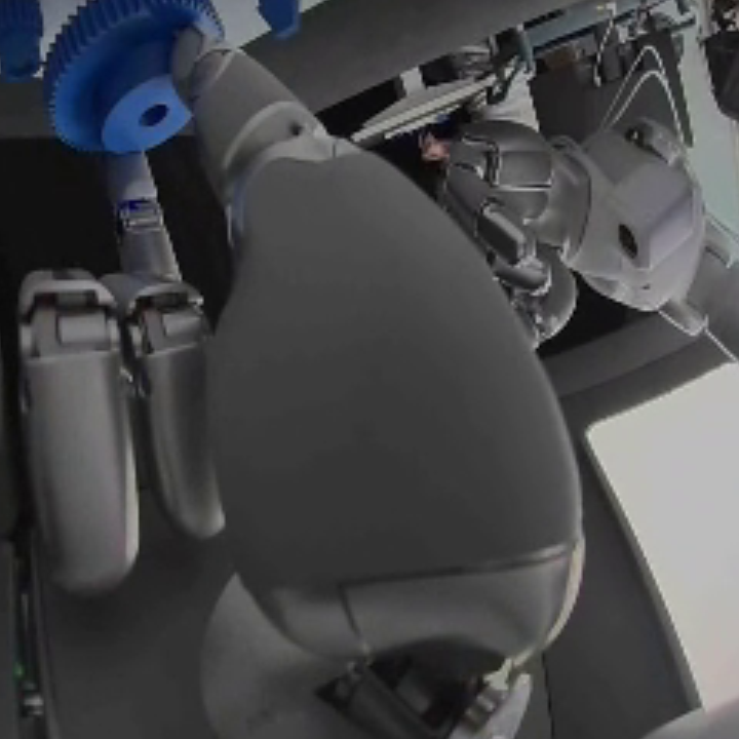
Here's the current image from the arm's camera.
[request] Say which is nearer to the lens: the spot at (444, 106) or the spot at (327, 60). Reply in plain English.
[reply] The spot at (327, 60) is nearer the lens.
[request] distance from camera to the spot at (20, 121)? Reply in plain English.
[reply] It's about 16.3 cm away.
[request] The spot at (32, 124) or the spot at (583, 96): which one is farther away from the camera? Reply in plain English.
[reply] The spot at (583, 96), I'd say.
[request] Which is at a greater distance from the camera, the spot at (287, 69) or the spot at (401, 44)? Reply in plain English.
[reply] The spot at (401, 44) is further.
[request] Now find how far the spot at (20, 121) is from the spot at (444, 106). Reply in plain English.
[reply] Close to 165.1 cm.
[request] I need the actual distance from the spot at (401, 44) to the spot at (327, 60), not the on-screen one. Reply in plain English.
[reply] Approximately 10.2 cm.
